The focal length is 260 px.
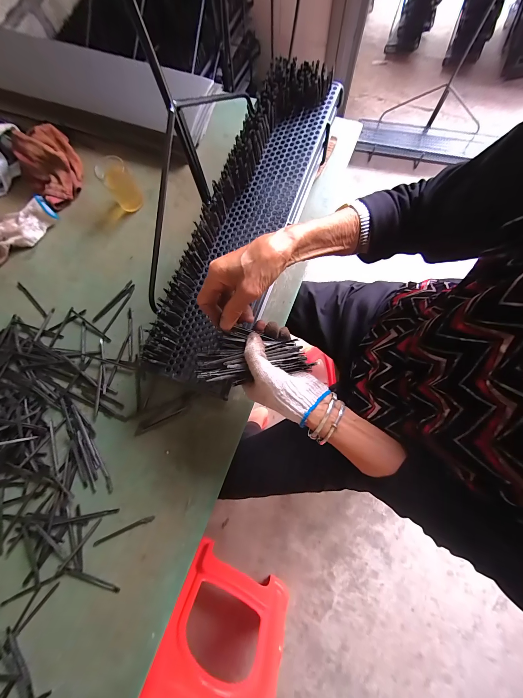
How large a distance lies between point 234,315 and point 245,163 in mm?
269

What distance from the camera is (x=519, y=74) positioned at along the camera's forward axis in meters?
1.261

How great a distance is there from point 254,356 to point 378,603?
1.119m

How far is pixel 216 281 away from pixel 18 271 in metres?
0.529

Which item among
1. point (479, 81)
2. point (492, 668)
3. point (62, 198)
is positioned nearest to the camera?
point (62, 198)

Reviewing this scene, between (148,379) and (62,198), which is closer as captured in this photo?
(148,379)

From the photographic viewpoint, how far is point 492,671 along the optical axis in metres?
0.833

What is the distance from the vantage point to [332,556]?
92.2 cm

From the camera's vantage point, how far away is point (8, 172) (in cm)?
57.8

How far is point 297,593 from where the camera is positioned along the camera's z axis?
0.914 meters

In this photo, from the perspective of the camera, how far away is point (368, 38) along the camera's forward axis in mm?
1610

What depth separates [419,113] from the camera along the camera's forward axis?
1.275m

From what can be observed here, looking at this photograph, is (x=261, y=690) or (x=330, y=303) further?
(x=261, y=690)

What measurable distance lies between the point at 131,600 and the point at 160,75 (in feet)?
2.313

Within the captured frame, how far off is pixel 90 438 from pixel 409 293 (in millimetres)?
607

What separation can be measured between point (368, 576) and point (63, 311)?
4.008 ft

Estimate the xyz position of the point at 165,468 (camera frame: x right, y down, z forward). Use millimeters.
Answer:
(-165, 205, 449)

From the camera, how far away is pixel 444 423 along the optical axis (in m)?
0.266

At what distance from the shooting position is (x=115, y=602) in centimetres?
40.9

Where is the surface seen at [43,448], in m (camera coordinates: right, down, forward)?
(-0.383, 0.175, 0.458)

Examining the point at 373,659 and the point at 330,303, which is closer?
the point at 330,303

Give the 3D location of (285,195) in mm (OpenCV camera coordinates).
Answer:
(41, -260, 441)

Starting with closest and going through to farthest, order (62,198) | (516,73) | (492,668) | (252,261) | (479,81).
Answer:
1. (252,261)
2. (62,198)
3. (492,668)
4. (516,73)
5. (479,81)
